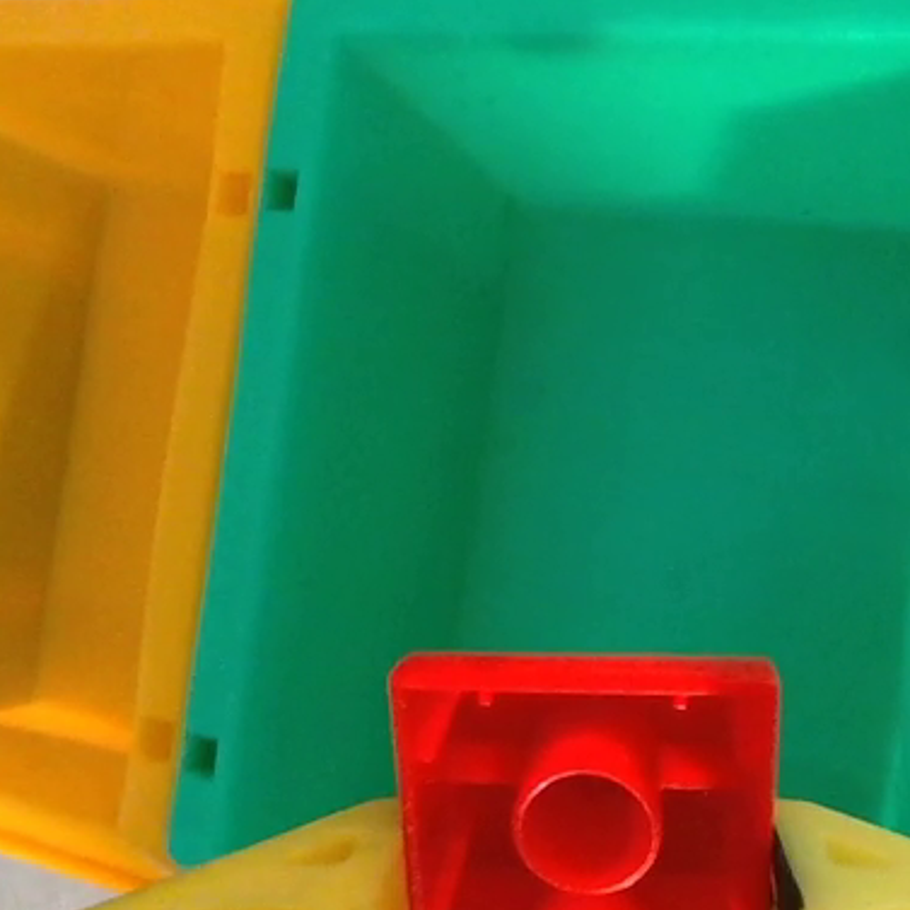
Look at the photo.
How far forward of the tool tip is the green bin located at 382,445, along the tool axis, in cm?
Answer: 9.3 cm
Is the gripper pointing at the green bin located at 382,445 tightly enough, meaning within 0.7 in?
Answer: no
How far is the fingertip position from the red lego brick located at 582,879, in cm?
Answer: 1.4 cm
